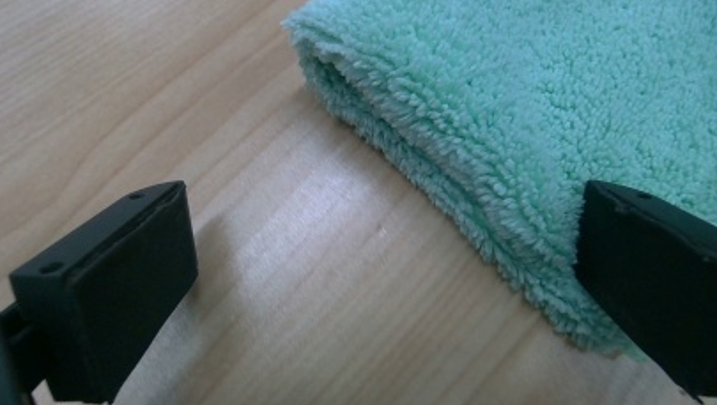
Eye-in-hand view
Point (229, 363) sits 91 millimeters from the camera.
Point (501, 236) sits 85 millimeters from the camera.
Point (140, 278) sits 68 millimeters from the camera.
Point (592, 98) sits 92 millimeters from the camera.
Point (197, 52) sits 119 millimeters from the camera.
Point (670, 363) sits 65 millimeters from the camera.
